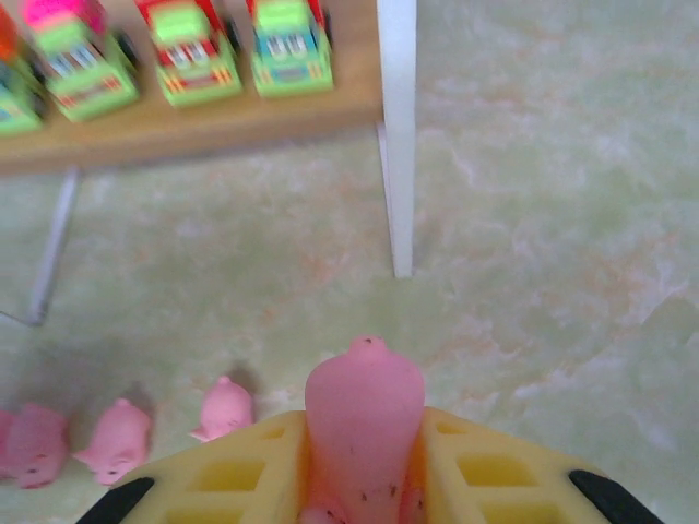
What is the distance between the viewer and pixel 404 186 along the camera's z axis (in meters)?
0.20

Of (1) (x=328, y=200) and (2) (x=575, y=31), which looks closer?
(1) (x=328, y=200)

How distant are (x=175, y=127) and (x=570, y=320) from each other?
25.8 centimetres

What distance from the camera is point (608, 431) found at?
0.25 m

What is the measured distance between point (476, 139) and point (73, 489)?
382 millimetres

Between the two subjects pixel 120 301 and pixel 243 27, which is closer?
pixel 243 27

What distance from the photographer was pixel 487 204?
0.33m

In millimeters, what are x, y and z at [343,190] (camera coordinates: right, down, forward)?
(-7, -59, 345)

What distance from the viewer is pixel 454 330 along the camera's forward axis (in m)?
0.28

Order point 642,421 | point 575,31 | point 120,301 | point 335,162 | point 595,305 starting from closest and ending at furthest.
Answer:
1. point 642,421
2. point 595,305
3. point 120,301
4. point 335,162
5. point 575,31

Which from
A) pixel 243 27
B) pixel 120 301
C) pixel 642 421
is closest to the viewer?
pixel 243 27

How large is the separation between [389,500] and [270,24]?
0.489ft

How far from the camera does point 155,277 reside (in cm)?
32.7

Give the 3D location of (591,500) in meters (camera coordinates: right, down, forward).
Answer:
(0.032, 0.032, 0.056)

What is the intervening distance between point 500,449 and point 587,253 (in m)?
0.27

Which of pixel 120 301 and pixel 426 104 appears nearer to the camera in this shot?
pixel 120 301

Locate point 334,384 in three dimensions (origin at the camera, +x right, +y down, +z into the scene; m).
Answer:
(-0.003, 0.023, 0.080)

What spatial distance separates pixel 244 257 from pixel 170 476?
0.893ft

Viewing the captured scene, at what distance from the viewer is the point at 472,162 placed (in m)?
0.34

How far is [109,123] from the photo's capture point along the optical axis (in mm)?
173

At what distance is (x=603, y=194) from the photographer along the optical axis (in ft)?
1.04

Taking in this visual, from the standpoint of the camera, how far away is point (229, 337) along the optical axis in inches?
11.76

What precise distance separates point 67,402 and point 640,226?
42.3 centimetres
